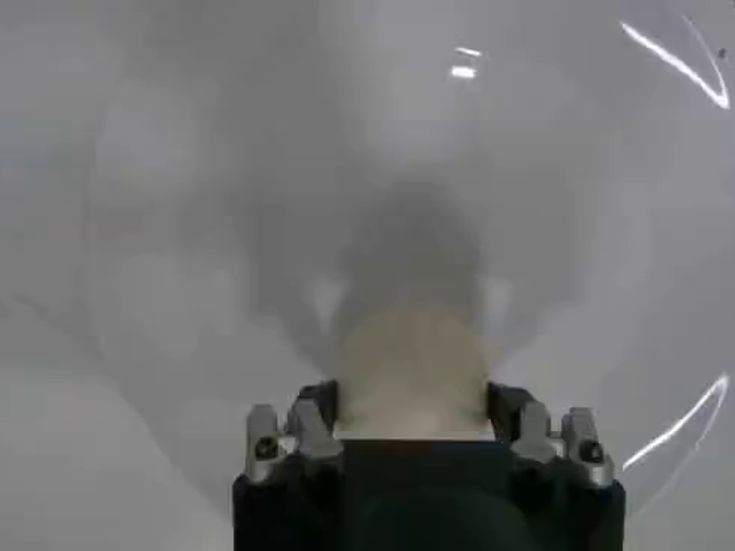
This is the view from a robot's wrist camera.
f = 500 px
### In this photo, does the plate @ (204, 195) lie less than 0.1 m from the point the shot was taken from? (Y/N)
N

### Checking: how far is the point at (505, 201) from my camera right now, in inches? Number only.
10.1

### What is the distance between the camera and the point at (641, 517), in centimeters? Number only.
25.7

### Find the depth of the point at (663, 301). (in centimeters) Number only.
25.8

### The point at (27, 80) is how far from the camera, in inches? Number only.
9.9

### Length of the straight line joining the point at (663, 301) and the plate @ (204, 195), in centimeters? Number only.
24.3

